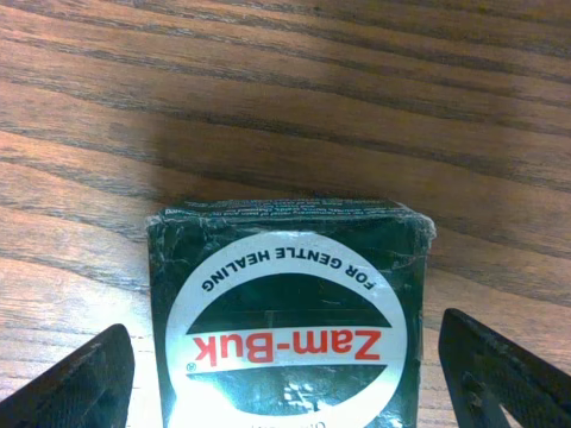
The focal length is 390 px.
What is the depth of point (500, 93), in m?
0.105
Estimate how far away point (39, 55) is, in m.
0.103
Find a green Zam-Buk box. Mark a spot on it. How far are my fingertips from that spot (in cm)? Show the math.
Where the fingertips would meet: pixel (275, 353), depth ≈ 9.5 cm
Green Zam-Buk box: pixel (288, 277), depth ≈ 8.5 cm
Forward = object depth - fingertip depth = 8.5 - 9.5 = -1.0 cm
Right of the fingertips ≈ 0.3 cm
Down from the fingertips ≈ -2.0 cm
Straight-line distance = √(forward² + right² + down²) = √((-1.0)² + 0.3² + (-2.0)²) = 2.3 cm
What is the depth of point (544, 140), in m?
0.107
